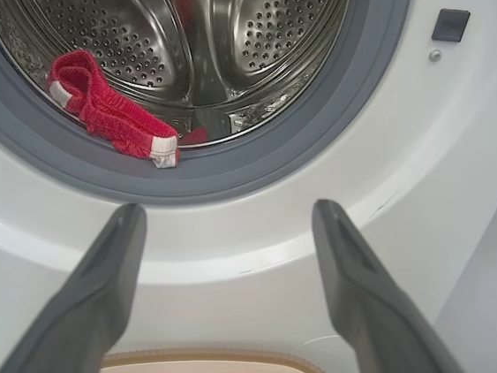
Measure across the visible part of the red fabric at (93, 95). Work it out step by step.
Real size: about 12.1 cm
Edges: (55, 61), (150, 147)
Size in the image = sqrt((150 - 55)^2 + (147 - 61)^2) = 128 px
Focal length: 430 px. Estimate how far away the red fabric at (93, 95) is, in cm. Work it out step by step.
Distance = focal length * real size / size in the image = 430 * 12.1 / 128 = 40.6 cm
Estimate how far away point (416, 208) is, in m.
0.368
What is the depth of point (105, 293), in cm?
8.1
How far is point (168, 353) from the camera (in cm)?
43.2
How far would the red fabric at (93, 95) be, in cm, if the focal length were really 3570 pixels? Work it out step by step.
Distance = focal length * real size / size in the image = 3570 * 12.1 / 128 = 337.5 cm
